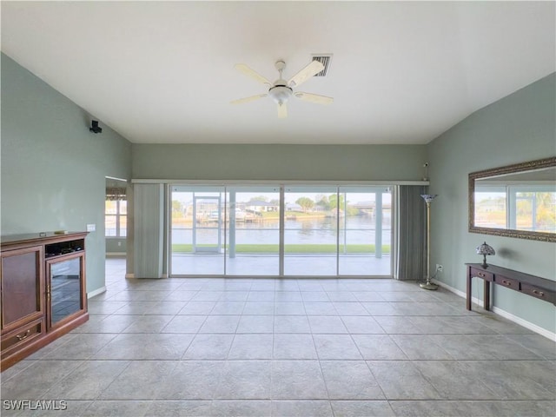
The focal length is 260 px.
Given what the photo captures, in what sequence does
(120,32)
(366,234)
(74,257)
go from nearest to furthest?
(120,32) → (74,257) → (366,234)

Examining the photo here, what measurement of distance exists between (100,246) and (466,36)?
611cm

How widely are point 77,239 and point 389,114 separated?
512 cm

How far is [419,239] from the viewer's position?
18.2 ft

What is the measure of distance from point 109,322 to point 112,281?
2251mm

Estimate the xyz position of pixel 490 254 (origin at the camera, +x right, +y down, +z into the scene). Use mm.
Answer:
(3057, 656, 3674)

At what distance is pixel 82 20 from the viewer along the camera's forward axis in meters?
2.54

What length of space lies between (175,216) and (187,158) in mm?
1332

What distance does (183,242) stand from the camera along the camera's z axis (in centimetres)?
592

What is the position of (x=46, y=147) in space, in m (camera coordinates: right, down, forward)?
(-3.15, -0.83, 3.47)

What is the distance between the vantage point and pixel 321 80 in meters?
3.46

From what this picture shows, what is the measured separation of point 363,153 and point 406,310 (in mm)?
3232

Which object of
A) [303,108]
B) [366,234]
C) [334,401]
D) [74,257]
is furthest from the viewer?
[366,234]

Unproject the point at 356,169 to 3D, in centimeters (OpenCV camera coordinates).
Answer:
(171, -84, 557)

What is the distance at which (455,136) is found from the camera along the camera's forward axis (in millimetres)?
4676

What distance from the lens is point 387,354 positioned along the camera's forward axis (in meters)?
2.72

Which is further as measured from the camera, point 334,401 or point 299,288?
point 299,288

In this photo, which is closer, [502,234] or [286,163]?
[502,234]

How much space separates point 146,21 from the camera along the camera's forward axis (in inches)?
101

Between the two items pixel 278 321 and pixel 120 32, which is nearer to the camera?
pixel 120 32

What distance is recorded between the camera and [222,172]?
18.2 ft

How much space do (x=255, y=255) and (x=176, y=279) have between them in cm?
194

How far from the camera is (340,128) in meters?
4.89
